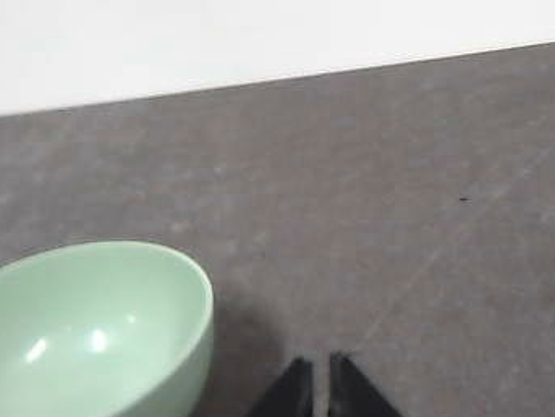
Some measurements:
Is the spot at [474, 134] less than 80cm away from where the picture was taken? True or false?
true
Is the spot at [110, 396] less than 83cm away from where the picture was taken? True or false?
true
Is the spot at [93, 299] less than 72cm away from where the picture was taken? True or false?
true
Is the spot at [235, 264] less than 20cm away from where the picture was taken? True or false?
false
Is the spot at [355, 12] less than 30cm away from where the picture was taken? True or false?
false
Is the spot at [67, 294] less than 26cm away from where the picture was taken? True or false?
false
